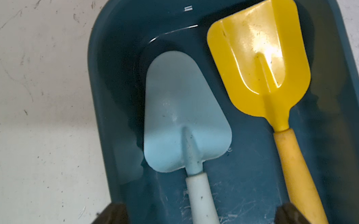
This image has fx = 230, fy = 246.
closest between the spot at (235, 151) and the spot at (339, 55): the spot at (339, 55)
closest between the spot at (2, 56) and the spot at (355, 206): the spot at (355, 206)
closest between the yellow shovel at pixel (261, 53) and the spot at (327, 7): the spot at (327, 7)
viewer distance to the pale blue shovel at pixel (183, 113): 18.6 cm
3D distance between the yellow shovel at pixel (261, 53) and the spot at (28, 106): 20.0 cm
